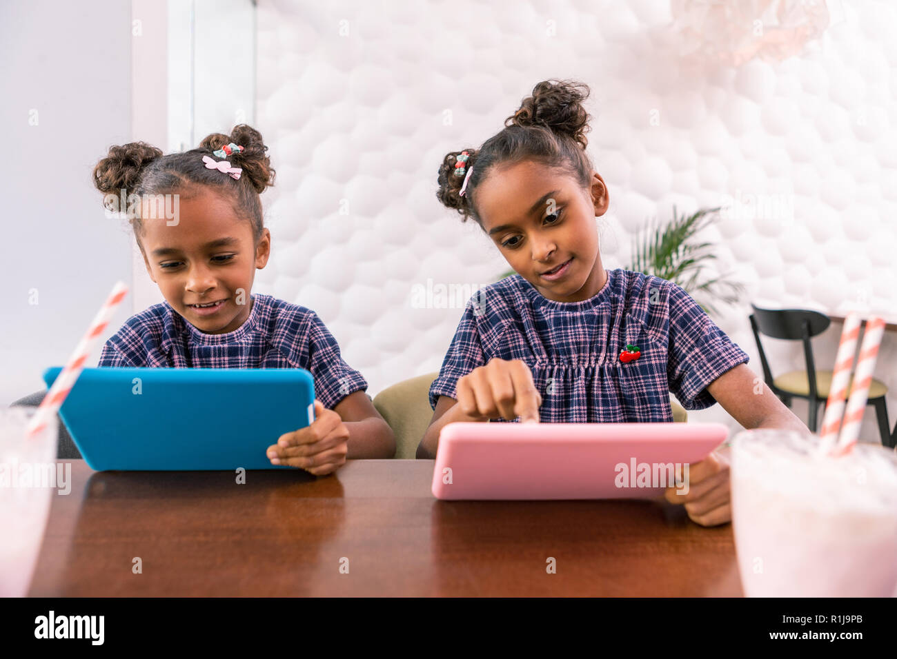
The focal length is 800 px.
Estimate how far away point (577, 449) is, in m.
0.595
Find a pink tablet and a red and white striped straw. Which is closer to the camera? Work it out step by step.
Pink tablet: at (570, 460), depth: about 61.0 cm
Red and white striped straw: at (76, 362), depth: about 51.6 cm
Depths: 51.6 < 61.0
Answer: red and white striped straw
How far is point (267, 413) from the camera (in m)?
0.708
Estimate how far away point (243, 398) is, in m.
0.684
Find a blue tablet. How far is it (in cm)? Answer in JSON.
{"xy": [184, 416], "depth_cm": 69.8}
